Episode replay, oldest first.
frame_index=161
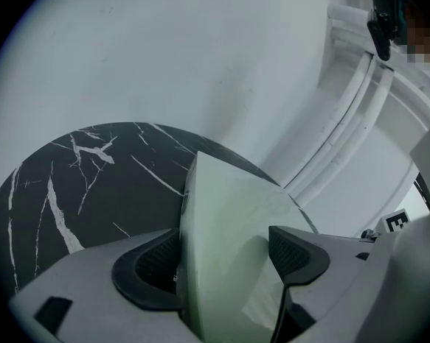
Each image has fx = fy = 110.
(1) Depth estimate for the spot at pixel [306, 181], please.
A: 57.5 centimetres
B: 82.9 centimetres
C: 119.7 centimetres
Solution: A
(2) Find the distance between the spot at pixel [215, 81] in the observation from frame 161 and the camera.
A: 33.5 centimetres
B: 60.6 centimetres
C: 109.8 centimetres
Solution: A
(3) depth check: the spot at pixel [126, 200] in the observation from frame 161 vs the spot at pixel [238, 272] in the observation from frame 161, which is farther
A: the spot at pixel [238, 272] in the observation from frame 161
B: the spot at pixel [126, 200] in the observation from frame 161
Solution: B
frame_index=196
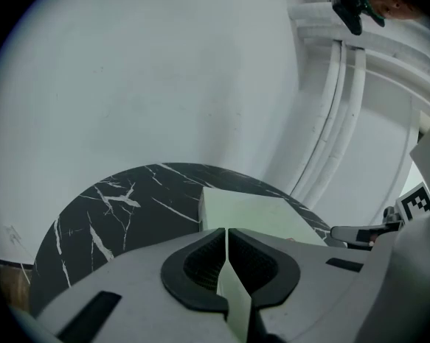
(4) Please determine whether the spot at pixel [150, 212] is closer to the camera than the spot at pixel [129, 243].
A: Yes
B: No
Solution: B
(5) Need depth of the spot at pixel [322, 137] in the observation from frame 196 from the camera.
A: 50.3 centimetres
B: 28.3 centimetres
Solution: A
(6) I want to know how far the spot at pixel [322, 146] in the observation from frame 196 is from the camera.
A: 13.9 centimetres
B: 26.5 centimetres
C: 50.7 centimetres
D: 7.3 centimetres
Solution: C
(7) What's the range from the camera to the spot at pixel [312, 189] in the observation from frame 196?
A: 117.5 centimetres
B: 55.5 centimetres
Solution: B
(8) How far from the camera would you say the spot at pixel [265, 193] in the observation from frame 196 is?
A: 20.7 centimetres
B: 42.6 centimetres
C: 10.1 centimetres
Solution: B
